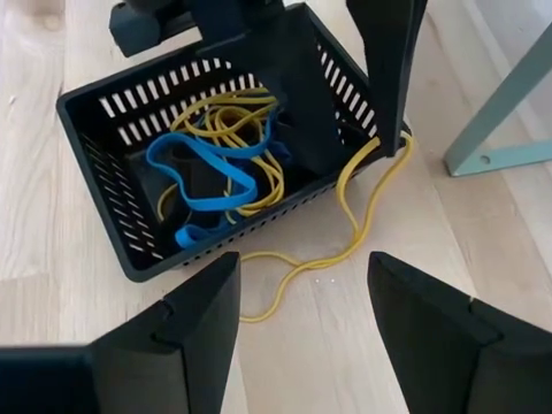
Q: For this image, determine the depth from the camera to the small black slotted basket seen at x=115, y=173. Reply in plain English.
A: 21.4 cm from the camera.
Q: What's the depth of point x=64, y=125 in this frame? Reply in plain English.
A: 18.8 cm from the camera.
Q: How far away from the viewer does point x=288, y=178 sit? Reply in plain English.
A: Its depth is about 22.8 cm.
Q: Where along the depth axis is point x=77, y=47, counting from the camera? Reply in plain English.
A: 27.9 cm from the camera.
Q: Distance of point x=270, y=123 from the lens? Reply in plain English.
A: 23.4 cm.
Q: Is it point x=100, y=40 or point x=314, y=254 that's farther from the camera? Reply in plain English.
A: Point x=100, y=40 lies farther out.
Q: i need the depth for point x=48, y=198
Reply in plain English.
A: Roughly 23.1 cm from the viewpoint.
